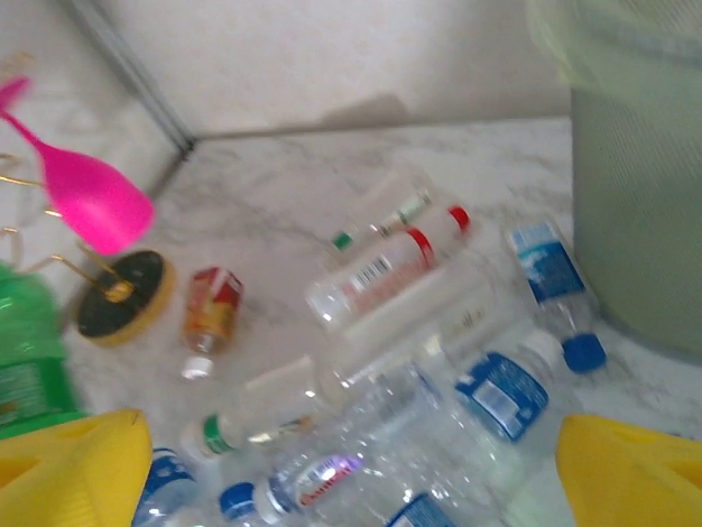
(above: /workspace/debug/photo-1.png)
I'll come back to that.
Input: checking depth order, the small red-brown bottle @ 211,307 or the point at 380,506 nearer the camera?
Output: the point at 380,506
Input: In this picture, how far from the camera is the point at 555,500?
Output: around 336 millimeters
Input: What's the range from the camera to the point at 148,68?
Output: around 780 millimeters
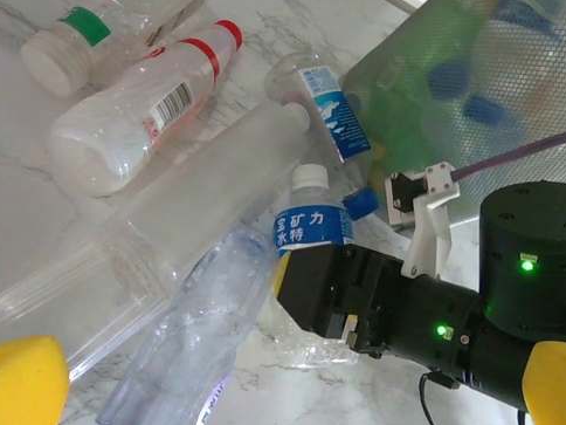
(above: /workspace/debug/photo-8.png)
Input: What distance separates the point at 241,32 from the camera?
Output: around 452 millimeters
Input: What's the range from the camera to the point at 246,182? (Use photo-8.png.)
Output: around 337 millimeters
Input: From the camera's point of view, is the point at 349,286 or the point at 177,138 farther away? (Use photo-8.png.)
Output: the point at 177,138
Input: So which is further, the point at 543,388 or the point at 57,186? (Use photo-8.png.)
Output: the point at 57,186
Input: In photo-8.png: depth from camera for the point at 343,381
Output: around 393 millimeters
